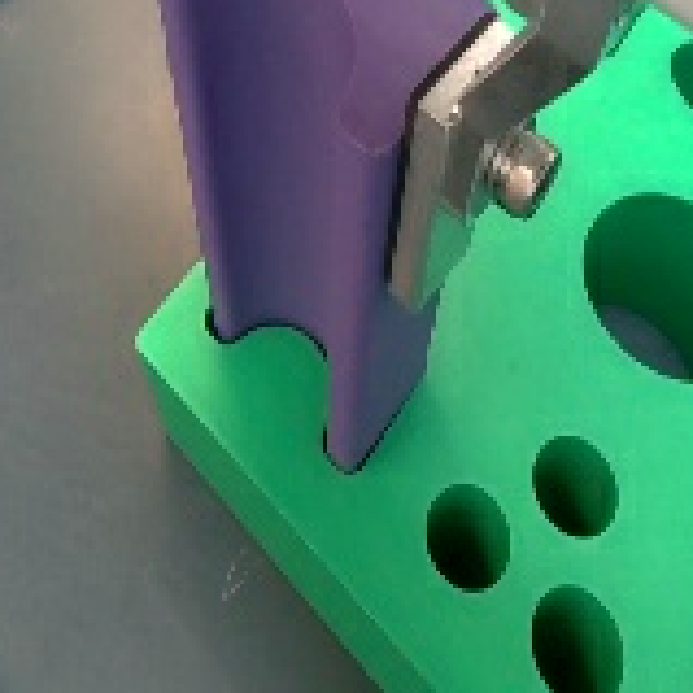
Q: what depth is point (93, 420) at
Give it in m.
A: 0.253 metres
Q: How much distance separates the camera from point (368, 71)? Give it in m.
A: 0.114 metres
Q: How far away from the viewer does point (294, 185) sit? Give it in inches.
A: 6.4 inches
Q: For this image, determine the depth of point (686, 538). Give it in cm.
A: 18.9 centimetres
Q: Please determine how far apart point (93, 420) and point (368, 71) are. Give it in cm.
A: 18.0 centimetres
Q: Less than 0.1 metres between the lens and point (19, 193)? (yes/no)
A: No
